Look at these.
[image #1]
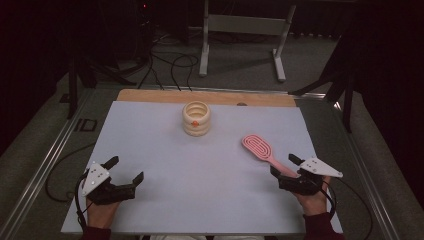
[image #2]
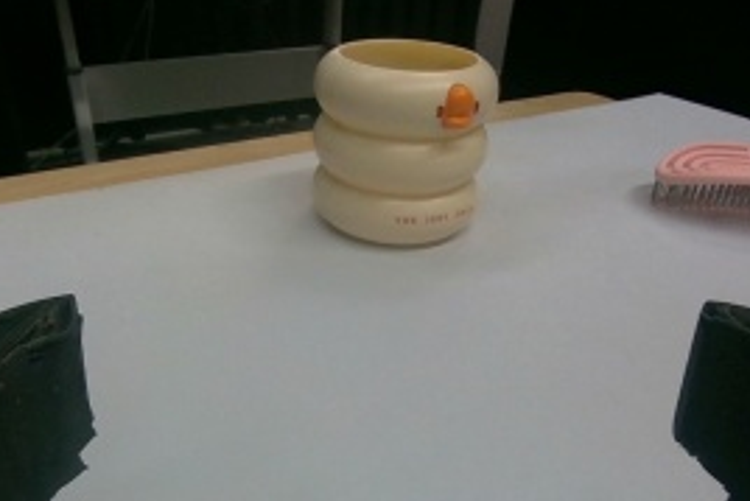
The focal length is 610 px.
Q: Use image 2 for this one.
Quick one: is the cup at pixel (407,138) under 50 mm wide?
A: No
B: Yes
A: A
